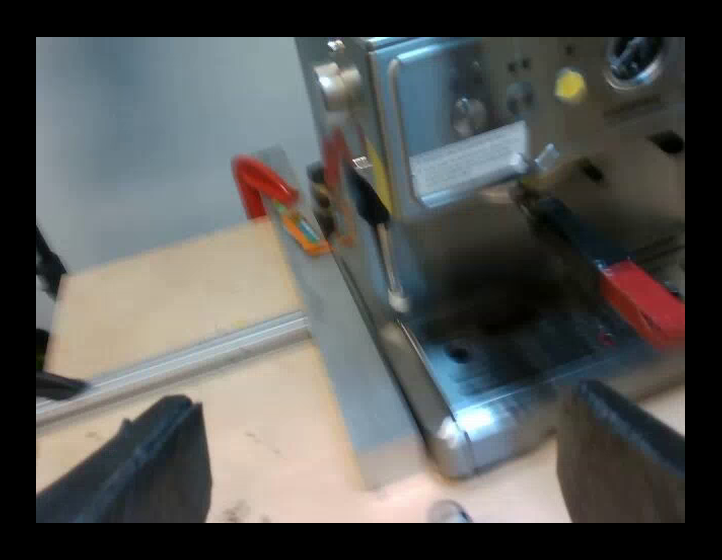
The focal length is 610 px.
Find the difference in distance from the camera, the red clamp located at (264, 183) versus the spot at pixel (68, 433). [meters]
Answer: 0.184 metres
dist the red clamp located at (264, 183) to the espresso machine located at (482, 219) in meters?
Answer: 0.350 metres
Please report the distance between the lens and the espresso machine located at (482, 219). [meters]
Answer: 0.516 metres
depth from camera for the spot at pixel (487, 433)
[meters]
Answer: 0.456 metres
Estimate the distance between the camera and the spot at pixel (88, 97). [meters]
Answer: 1.228 metres
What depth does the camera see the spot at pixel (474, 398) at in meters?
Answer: 0.465 metres
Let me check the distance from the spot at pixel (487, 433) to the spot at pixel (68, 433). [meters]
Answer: 0.396 metres
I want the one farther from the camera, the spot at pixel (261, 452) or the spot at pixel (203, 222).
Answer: The spot at pixel (203, 222)
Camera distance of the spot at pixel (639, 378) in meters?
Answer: 0.478 metres
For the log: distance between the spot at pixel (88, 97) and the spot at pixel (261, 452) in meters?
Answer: 0.990 metres
